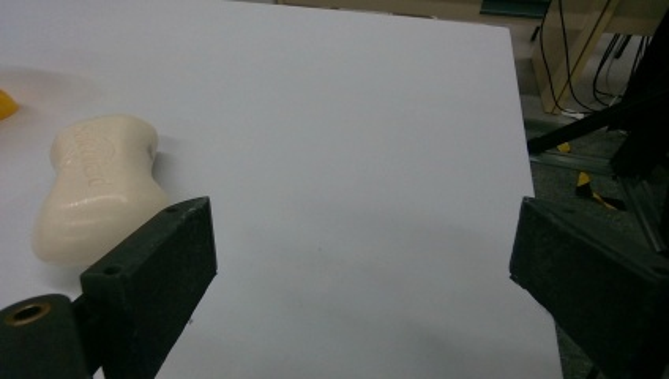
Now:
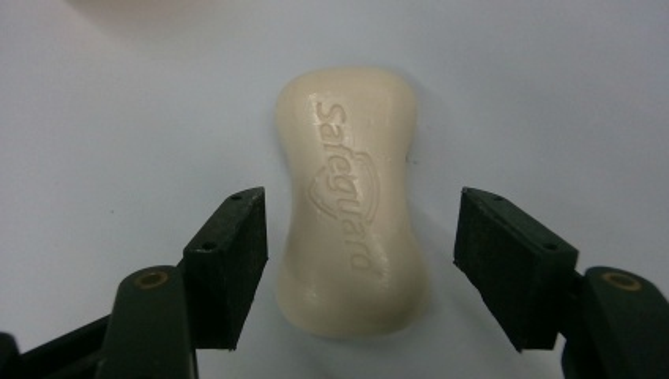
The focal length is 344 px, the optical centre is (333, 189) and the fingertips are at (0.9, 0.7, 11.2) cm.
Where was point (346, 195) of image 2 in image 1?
[89, 157]
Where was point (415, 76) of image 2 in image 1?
[168, 134]
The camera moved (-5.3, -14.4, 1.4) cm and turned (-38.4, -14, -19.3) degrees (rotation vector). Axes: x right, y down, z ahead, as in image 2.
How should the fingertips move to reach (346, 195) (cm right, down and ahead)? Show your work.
Match in image 1: (89, 157)
Lens distortion: small
Corrected for the turn = (89, 157) rotated by (38.4, 14, 19.3) degrees = (199, -209)
Shift in y = -209 - 195 = -404 px
Pixels from centre = -209 - 189 = -398 px
Depth = (focal length * move down - pixels from centre * move ahead) / shift = (344 * (-14.4) - (-398) * 1.4) / (-404) = (-4953.6 - (-557.2)) / (-404) = -4396.4 / (-404) = 10.9 cm
Right of the camera = (x - centre x) * depth / focal length = (346 - 333) * 10.9 / 344 = 0.4 cm
Down from the camera = (y - centre y) * depth / focal length = (195 - 189) * 10.9 / 344 = 0.2 cm
Offset = (right, down, depth) - fingertips = (0.4, 0.2, 10.9) - (0.9, 0.7, 11.2) = (-0.5, -0.5, -0.3) cm
If I closed now, would that point be between the fingertips? yes
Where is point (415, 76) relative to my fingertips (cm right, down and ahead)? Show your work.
Match in image 1: (168, 134)
Lens distortion: small
Corrected for the turn = (168, 134) rotated by (38.4, 14, 19.3) degrees = (296, -229)
Shift in y = -229 - 76 = -305 px
Pixels from centre = -229 - 189 = -418 px
Depth = (focal length * move down - pixels from centre * move ahead) / shift = (344 * (-14.4) - (-418) * 1.4) / (-305) = (-4953.6 - (-585.2)) / (-305) = -4368.4 / (-305) = 14.3 cm
Right of the camera = (x - centre x) * depth / focal length = (415 - 333) * 14.3 / 344 = 3.4 cm
Down from the camera = (y - centre y) * depth / focal length = (76 - 189) * 14.3 / 344 = -4.7 cm
Offset = (right, down, depth) - fingertips = (3.4, -4.7, 14.3) - (0.9, 0.7, 11.2) = (2.5, -5.4, 3.1) cm
If I closed now, would that point be between the fingertips? no
